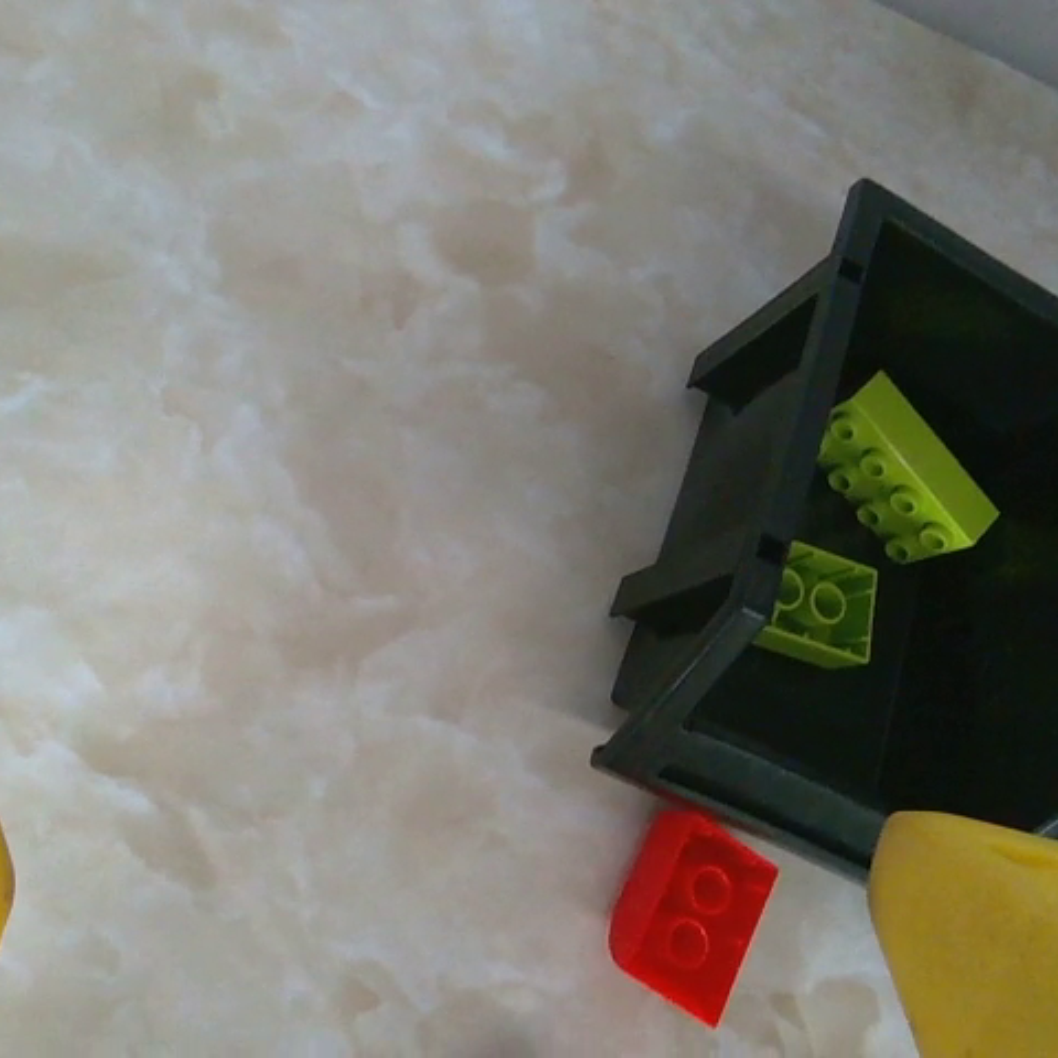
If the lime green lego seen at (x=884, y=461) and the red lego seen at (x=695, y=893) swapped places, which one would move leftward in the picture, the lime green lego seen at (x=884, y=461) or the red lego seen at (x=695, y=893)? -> the lime green lego
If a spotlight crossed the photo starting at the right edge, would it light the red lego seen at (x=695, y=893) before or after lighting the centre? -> before
